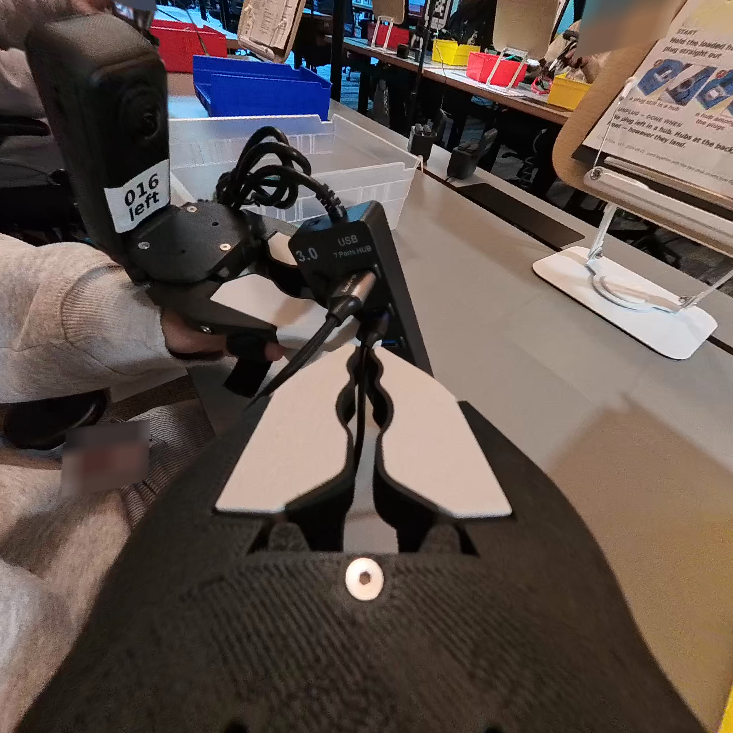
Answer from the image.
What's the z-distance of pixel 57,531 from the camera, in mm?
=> Somewhere near 205 mm.
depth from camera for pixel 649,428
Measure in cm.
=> I'd estimate 30.4 cm.
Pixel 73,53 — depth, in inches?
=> Maybe 4.2 in.
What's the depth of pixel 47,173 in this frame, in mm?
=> Roughly 752 mm from the viewpoint.
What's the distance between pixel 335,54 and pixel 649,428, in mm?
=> About 1760 mm apart.
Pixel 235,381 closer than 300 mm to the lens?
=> yes
